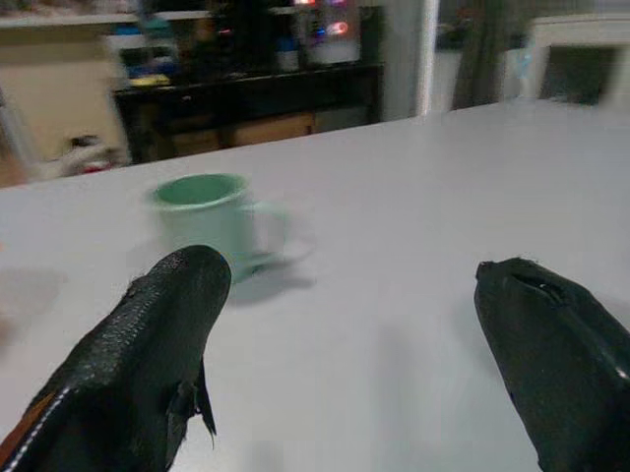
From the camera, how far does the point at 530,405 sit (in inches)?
3.14

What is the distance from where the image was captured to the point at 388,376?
0.24m

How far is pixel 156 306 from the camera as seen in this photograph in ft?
0.22

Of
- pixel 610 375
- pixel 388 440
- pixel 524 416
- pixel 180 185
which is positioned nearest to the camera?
pixel 610 375

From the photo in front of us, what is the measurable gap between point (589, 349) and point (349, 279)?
0.27 metres

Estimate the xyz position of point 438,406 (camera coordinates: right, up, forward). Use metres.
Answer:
(0.067, -0.095, 0.221)

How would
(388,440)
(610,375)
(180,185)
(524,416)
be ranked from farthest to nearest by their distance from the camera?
1. (180,185)
2. (388,440)
3. (524,416)
4. (610,375)

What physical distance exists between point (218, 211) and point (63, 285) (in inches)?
6.81

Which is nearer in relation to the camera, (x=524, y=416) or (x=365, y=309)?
(x=524, y=416)

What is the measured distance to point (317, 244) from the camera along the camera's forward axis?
385mm

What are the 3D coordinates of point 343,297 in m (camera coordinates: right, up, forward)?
(0.019, -0.048, 0.311)

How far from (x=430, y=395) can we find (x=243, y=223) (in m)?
0.18

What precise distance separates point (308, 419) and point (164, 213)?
6.69 inches

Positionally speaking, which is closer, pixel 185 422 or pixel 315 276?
pixel 185 422

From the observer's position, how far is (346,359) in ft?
0.84

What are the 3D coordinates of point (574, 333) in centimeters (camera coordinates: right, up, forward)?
(4.4, -1.7, 6.8)

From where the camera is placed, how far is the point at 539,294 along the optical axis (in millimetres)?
76

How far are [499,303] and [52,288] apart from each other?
1.234ft

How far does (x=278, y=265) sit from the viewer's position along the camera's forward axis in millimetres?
357

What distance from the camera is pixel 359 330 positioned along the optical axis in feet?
0.91

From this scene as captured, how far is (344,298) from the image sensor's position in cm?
30.9

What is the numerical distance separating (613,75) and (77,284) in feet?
4.15

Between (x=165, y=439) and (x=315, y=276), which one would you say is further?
(x=315, y=276)
